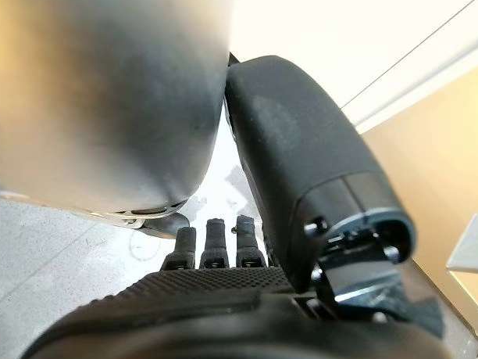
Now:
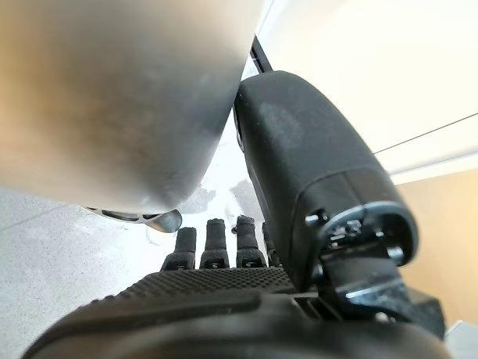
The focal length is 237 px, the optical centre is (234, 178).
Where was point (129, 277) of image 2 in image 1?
hidden
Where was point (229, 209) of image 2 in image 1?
[230, 197]
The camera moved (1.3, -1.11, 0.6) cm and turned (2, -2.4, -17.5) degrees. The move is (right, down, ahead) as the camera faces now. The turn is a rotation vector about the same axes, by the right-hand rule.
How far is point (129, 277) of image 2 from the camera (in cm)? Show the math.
In image 1: hidden, so can't triangulate
Estimated depth ≈ 59.8 cm
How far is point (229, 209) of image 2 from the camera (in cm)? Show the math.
In image 1: (230, 197)
Lens distortion: small
Corrected for the turn = (230, 197) rotated by (-2, 2.4, 17.5) degrees = (233, 205)
Disparity in x = 233 − 229 = 4 px, too small to triangulate
Estimated depth ≈ 67.7 cm
